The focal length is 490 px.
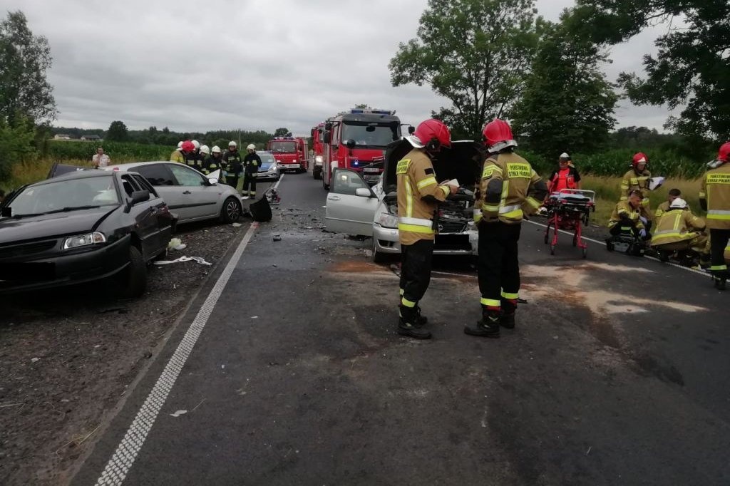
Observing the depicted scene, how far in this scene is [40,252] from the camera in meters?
4.86

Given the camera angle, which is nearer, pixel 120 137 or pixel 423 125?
pixel 423 125

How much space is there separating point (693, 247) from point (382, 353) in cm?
701

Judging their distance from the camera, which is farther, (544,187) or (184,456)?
(544,187)

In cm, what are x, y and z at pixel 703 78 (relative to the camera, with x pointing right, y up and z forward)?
(990, 482, 1427)

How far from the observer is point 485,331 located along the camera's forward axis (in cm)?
464

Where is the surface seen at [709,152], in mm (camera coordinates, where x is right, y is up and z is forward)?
(10759, 2837, 15250)

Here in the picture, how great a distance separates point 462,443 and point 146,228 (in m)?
5.16

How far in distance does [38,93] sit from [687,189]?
58.3 metres

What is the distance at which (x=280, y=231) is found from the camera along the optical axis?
10.7 metres

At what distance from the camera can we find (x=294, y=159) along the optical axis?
32.3 meters

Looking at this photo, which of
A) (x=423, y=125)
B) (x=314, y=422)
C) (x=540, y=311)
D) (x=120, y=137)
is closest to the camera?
(x=314, y=422)

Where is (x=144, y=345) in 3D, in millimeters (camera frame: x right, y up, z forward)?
(-2008, -937, 4445)

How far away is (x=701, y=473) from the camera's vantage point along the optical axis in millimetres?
2625

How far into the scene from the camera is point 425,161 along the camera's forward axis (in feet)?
14.8

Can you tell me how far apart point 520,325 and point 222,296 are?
3.42 meters

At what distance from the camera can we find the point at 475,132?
35562 millimetres

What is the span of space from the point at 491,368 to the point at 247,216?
9.60 m

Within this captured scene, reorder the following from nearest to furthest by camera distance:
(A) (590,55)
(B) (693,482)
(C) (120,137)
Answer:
(B) (693,482)
(A) (590,55)
(C) (120,137)

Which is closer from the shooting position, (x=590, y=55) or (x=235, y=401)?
(x=235, y=401)

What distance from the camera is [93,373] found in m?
3.90

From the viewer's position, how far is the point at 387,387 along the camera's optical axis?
3.57 meters

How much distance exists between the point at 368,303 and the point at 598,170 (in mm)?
22354
